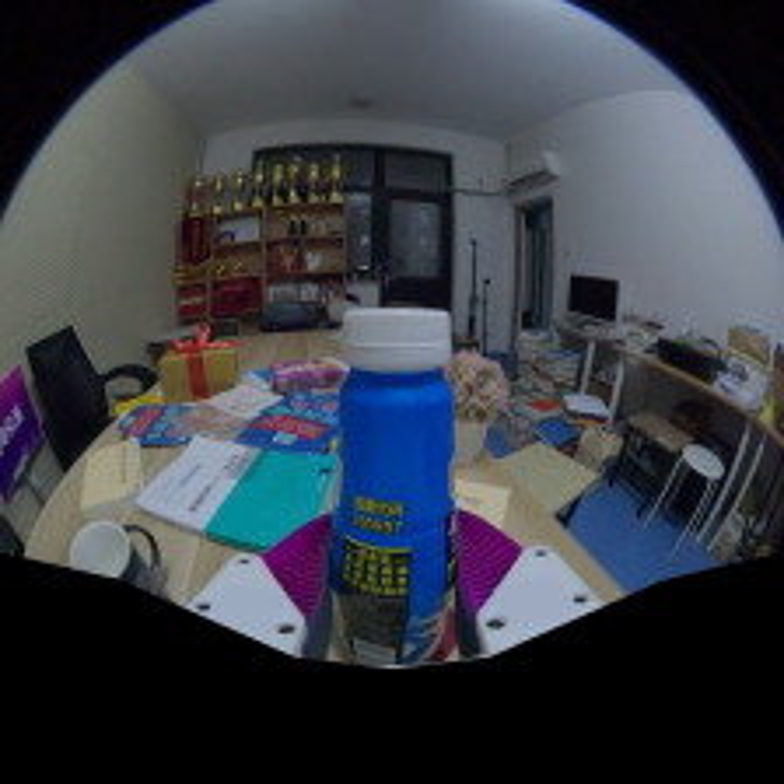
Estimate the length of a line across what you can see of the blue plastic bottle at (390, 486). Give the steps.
Real span: about 3.8 cm
Opposite edges: (337, 486), (449, 486)
Span in pixels = 449 - 337 = 112 px
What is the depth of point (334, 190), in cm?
258.2
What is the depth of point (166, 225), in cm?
193.4
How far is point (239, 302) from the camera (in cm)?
268.1
